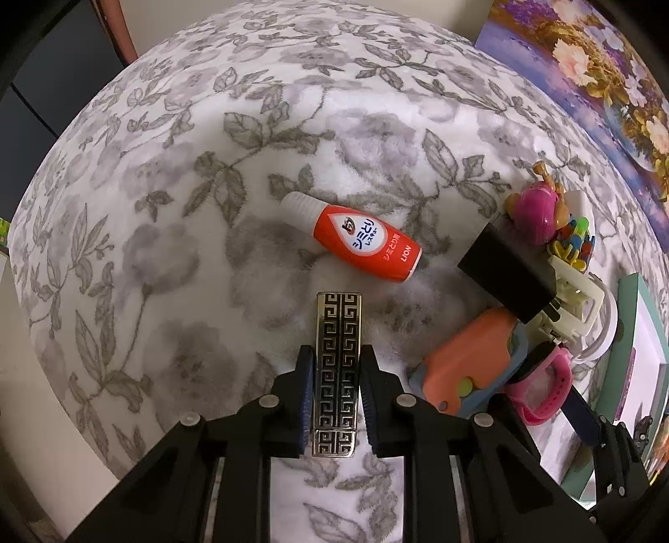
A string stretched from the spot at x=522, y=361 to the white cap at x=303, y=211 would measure 0.143 m.
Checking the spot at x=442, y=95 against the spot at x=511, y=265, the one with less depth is the spot at x=511, y=265.
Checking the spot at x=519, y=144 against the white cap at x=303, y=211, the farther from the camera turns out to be the spot at x=519, y=144.
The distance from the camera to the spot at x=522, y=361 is 0.109 m.
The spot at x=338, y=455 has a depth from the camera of 0.101 m.
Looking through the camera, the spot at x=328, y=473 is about 0.111 m away.
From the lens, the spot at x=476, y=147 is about 0.160 m away.
